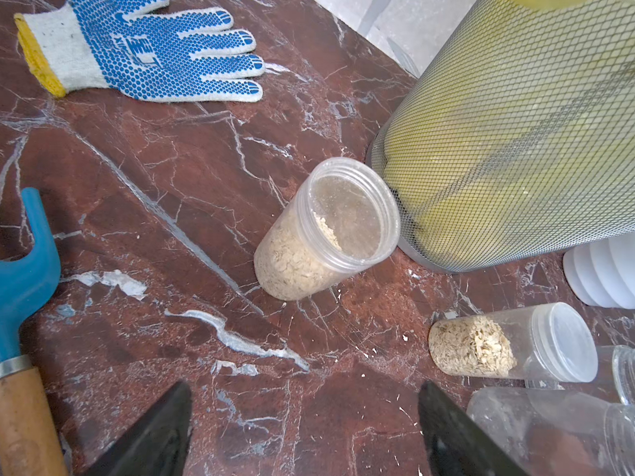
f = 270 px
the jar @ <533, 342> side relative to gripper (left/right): right
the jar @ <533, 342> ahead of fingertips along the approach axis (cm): 9.3
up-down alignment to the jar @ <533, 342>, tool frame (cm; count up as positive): -7.2
